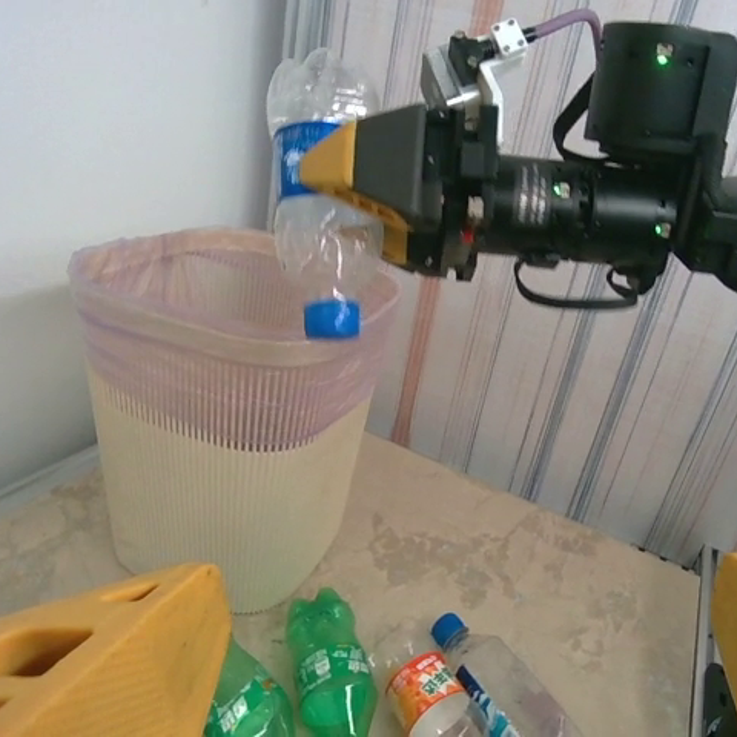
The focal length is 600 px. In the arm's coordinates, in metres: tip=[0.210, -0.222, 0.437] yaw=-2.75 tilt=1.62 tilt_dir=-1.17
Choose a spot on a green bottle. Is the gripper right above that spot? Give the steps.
Green bottle: at (337, 691)
Going straight down, the gripper lands: below the picture
Error right in the picture ≈ -0.031 m
Error up in the picture ≈ 0.252 m
Picture right, in the arm's axes = (cos(yaw), sin(yaw)) = (cos(-2.75), sin(-2.75)) = (-0.924, -0.382)
Picture up, in the arm's axes = (-sin(yaw), cos(yaw)) = (0.382, -0.924)
Move = error right × picture right + error up × picture up = -0.031 × (-0.924, -0.382) + 0.252 × (0.382, -0.924) = (0.125, -0.221) m
Target = tip + move = (0.210, -0.222) + (0.125, -0.221) = (0.335, -0.443) m
Length of the move = √(0.125² + (-0.221)²) = 0.254 m
Lined up (within 0.02 m)? 0.254 ≥ 0.02, so no
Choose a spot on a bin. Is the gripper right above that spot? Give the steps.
Bin: at (231, 418)
Going straight down, the gripper lands: below the picture
Error right in the picture ≈ -0.148 m
Error up in the picture ≈ 0.331 m
Picture right, in the arm's axes = (cos(yaw), sin(yaw)) = (cos(-2.75), sin(-2.75)) = (-0.924, -0.382)
Picture up, in the arm's axes = (-sin(yaw), cos(yaw)) = (0.382, -0.924)
Move = error right × picture right + error up × picture up = -0.148 × (-0.924, -0.382) + 0.331 × (0.382, -0.924) = (0.263, -0.249) m
Target = tip + move = (0.210, -0.222) + (0.263, -0.249) = (0.473, -0.471) m
Length of the move = √(0.263² + (-0.249)²) = 0.362 m
Lined up (within 0.02 m)? 0.362 ≥ 0.02, so no
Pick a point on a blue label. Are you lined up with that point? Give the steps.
Blue label: at (297, 137)
Going straight down, the gripper lands: below the picture
Error right in the picture ≈ -0.098 m
Error up in the picture ≈ 0.264 m
Picture right, in the arm's axes = (cos(yaw), sin(yaw)) = (cos(-2.75), sin(-2.75)) = (-0.924, -0.382)
Picture up, in the arm's axes = (-sin(yaw), cos(yaw)) = (0.382, -0.924)
Move = error right × picture right + error up × picture up = -0.098 × (-0.924, -0.382) + 0.264 × (0.382, -0.924) = (0.191, -0.207) m
Target = tip + move = (0.210, -0.222) + (0.191, -0.207) = (0.401, -0.429) m
Length of the move = √(0.191² + (-0.207)²) = 0.282 m
Lined up (within 0.02 m)? 0.282 ≥ 0.02, so no
